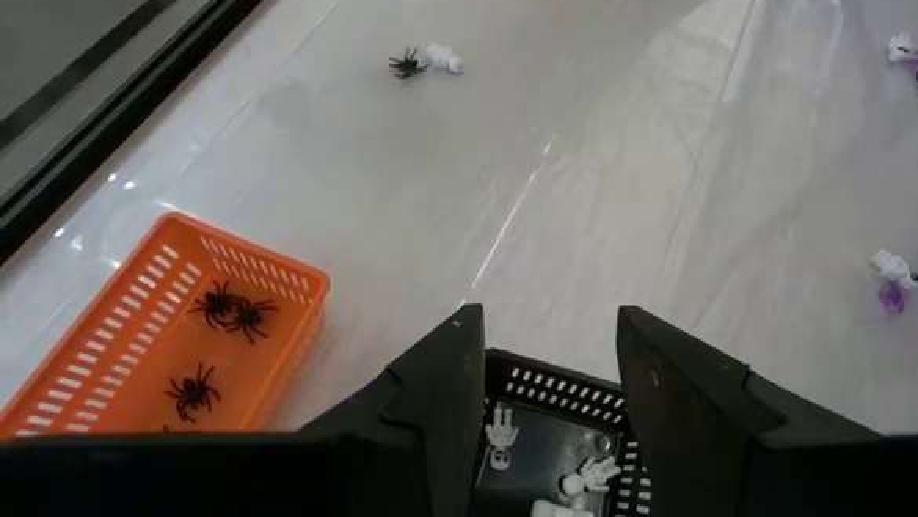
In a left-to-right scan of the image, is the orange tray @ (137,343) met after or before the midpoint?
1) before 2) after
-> 1
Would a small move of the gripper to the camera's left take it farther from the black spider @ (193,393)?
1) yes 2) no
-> 2
